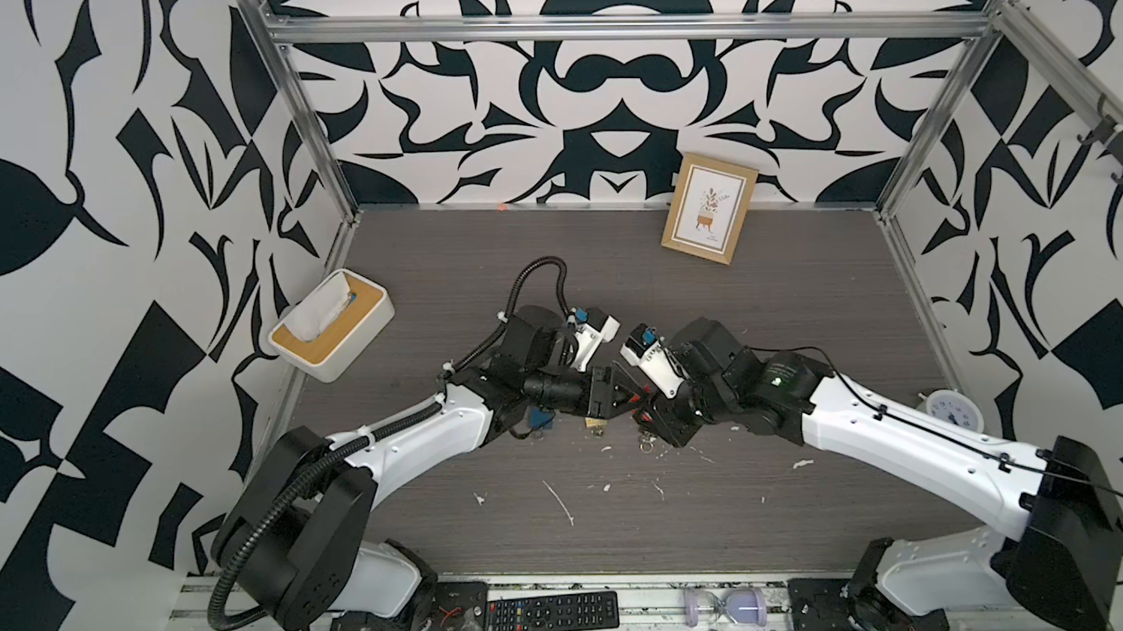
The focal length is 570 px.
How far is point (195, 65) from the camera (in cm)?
81.6
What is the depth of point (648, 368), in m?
0.717
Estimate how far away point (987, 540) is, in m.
0.524
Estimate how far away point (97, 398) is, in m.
0.643
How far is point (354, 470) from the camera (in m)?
0.453
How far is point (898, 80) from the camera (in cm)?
105.0
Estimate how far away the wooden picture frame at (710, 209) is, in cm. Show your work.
Real size ≈ 20.1 cm
Endpoints: (697, 258), (722, 160)
Apparent size = √((722 − 697)² + (258 − 160)²) = 101 px
Distance = focal length × real size ÷ apparent size = 570 × 20.1 ÷ 101 = 113.4 cm
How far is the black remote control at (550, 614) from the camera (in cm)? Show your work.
Real size ≈ 17.4 cm
Endpoints: (484, 619), (617, 608)
Apparent size = √((617 − 484)² + (619 − 608)²) = 133 px
Distance = focal length × real size ÷ apparent size = 570 × 17.4 ÷ 133 = 74.6 cm
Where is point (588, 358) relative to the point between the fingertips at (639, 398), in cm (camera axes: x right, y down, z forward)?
-7.1, -6.4, -4.7
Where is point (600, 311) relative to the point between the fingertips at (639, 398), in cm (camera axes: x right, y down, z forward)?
-5.6, -12.2, 0.0
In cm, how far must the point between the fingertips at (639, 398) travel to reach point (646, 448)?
14.5
